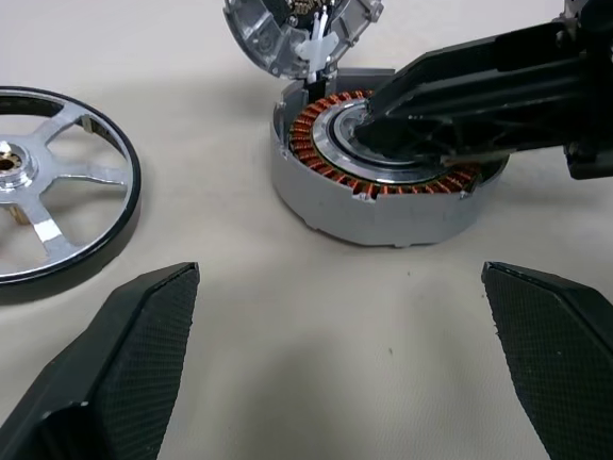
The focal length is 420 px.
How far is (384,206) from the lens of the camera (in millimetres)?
139

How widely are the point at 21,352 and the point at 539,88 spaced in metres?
0.173

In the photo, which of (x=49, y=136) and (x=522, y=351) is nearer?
(x=522, y=351)

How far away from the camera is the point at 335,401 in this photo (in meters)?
0.117

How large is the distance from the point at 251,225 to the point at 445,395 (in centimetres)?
9.1

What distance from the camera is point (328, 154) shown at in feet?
0.524

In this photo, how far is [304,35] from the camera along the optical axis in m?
0.177

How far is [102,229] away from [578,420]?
6.04 inches

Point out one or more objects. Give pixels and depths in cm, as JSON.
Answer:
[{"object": "motor housing", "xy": [376, 171], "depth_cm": 15.3}, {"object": "spoked rotor", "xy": [30, 182], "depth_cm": 13.8}]

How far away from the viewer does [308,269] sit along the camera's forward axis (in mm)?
150

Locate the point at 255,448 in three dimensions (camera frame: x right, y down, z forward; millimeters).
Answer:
(-13, 58, 107)

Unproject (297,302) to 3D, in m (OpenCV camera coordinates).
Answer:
(-0.003, 0.025, 0.140)

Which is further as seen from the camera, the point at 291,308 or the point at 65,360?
the point at 291,308

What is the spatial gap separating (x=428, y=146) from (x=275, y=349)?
8.8 centimetres

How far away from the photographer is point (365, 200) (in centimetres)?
13.9

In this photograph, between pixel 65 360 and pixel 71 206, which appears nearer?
pixel 65 360

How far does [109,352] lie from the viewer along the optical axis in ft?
0.199

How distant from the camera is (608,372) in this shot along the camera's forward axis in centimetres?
6.0
